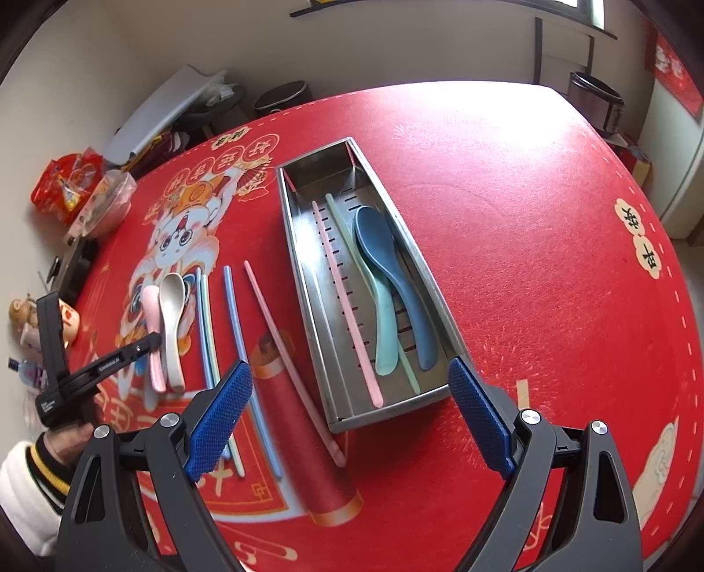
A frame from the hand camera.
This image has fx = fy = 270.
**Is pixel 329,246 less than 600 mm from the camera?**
yes

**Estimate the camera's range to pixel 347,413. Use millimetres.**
About 179 mm from the camera.

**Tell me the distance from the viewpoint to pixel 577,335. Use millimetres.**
Roughly 164 mm from the viewpoint.

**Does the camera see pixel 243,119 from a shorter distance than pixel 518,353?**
no

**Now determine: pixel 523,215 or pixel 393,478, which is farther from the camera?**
It would be pixel 523,215.

